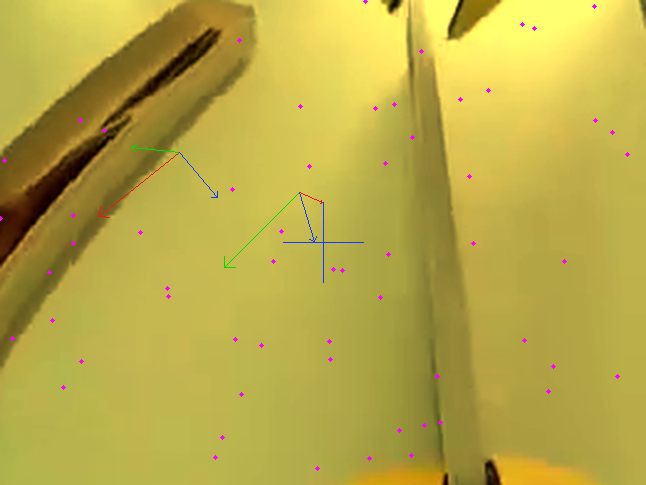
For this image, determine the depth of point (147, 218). roughly 20.5 centimeters
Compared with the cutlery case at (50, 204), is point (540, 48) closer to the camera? no
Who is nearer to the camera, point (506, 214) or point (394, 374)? point (394, 374)
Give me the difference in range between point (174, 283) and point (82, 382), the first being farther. roughly 2.6 centimeters
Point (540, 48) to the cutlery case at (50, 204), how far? roughly 29.6 centimeters
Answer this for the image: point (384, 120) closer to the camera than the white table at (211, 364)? no
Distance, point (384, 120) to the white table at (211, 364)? roughly 14.3 centimeters
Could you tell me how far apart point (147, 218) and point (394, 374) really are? roughly 11.4 centimeters
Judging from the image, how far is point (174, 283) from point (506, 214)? roughly 13.7 centimeters
